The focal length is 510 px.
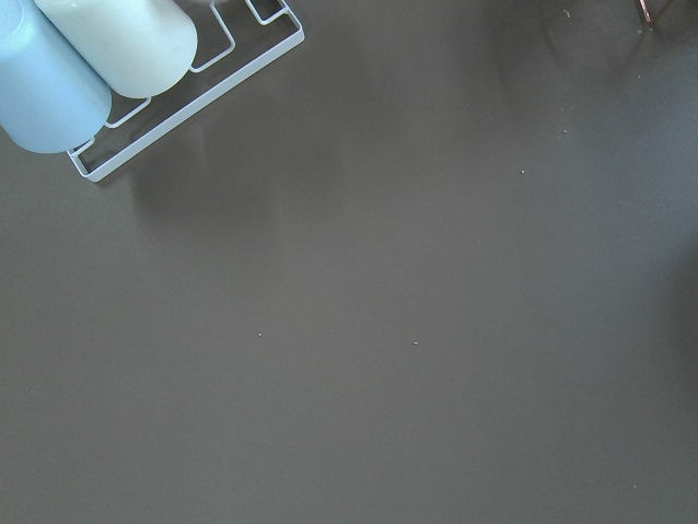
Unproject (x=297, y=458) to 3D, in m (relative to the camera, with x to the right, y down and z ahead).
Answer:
(-0.040, 0.151, 0.388)

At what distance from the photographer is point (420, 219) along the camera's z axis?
1.349 ft

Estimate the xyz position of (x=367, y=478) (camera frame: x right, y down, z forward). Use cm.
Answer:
(1.4, 16.3, 38.0)

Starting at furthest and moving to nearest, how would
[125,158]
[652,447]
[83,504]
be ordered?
[125,158], [83,504], [652,447]

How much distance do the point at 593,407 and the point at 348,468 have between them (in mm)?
188

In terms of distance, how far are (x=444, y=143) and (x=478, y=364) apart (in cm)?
18.0

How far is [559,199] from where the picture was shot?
0.404 meters

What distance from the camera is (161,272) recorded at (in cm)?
42.3

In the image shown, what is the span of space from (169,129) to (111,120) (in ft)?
0.177

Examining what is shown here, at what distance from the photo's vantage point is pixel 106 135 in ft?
1.469

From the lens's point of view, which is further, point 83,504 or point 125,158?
point 125,158

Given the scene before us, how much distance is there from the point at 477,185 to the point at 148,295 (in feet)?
0.936

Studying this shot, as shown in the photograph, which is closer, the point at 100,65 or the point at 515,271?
the point at 100,65

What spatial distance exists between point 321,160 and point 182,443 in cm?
25.4

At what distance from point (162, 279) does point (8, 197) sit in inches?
6.51

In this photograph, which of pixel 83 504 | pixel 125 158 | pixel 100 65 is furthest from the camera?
pixel 125 158

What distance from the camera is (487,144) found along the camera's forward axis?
1.366 feet

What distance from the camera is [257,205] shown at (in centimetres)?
42.6

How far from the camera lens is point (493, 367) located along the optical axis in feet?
1.266

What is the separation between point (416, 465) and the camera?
0.379 meters

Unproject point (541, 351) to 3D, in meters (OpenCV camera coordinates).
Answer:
(0.145, 0.068, 0.385)

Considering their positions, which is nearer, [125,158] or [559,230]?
[559,230]

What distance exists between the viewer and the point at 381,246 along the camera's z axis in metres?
0.410
